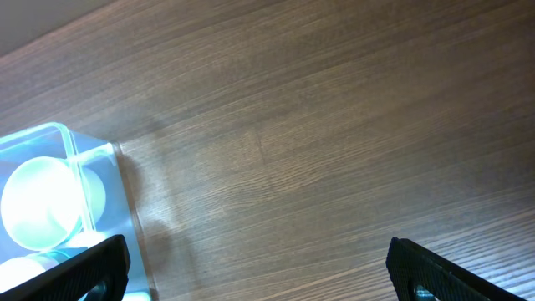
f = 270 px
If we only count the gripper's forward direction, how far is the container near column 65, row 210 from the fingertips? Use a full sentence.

Projected onto the approach axis, the distance from the fingertips to the container comes to 24.4 cm.

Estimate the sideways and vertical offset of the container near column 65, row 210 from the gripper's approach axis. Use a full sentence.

To line the gripper up with the container near column 65, row 210 in its own frame, it should move 29.1 cm left and 17.1 cm down.

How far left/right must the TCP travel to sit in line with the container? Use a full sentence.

Measured sideways from the fingers, the position of the container is 29.1 cm left.

